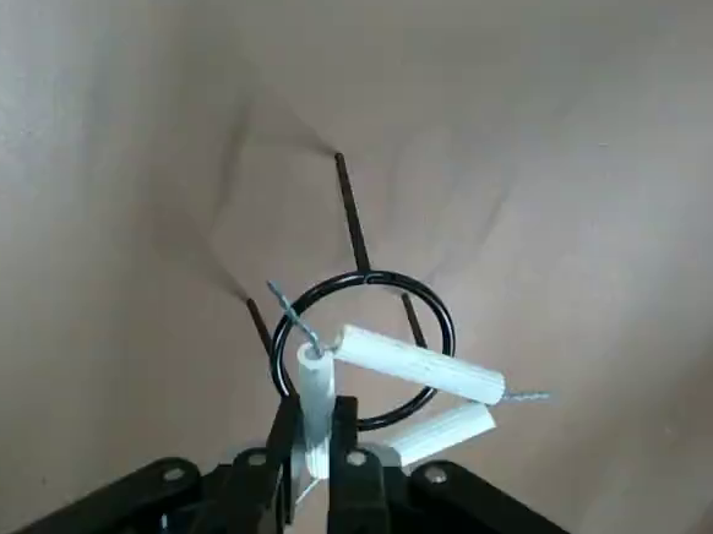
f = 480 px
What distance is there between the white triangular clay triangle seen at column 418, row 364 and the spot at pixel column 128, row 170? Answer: Approximately 22.0 centimetres.
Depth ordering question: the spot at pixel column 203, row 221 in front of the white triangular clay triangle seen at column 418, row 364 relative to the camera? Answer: no
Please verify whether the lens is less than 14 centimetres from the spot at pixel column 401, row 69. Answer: no
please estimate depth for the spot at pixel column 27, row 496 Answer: Approximately 35.8 centimetres.
